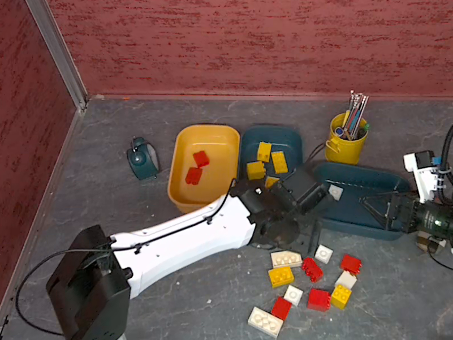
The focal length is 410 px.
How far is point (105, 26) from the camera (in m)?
1.094
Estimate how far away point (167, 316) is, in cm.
84.0
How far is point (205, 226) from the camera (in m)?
0.519
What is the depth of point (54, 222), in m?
0.979
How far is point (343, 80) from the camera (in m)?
1.228
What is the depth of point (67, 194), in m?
1.034
